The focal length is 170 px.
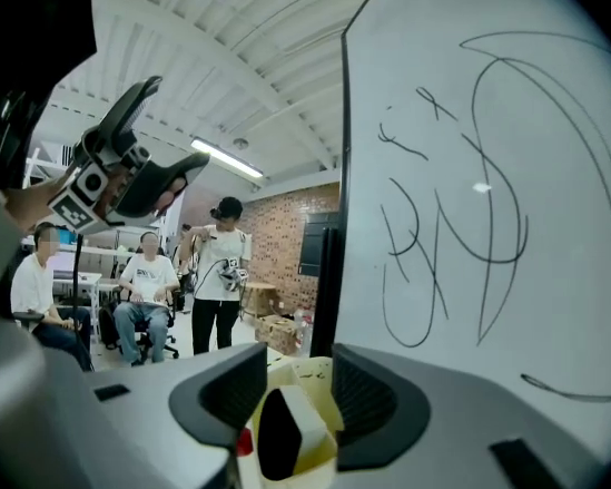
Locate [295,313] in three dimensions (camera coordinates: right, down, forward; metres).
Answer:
(-0.142, 0.991, 2.293)

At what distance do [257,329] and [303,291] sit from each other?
883 mm

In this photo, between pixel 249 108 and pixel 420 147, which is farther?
pixel 249 108

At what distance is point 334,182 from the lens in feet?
8.544

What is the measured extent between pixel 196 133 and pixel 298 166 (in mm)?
1803

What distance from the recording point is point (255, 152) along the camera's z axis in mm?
2625

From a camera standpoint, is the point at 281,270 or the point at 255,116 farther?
the point at 281,270

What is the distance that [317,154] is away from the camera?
230.3 centimetres

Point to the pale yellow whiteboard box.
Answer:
(305, 372)

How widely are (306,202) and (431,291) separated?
2860 millimetres

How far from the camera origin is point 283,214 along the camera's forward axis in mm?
3078

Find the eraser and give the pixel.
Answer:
(286,432)

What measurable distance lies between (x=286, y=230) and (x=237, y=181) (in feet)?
5.366

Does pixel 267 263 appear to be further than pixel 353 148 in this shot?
Yes

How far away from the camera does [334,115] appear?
1.793m

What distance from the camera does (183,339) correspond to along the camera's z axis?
1.622m

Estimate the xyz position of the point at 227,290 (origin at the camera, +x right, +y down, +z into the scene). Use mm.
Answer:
(-576, 332, 1144)

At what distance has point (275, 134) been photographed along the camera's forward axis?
2.191m

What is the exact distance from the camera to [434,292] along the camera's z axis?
91 mm
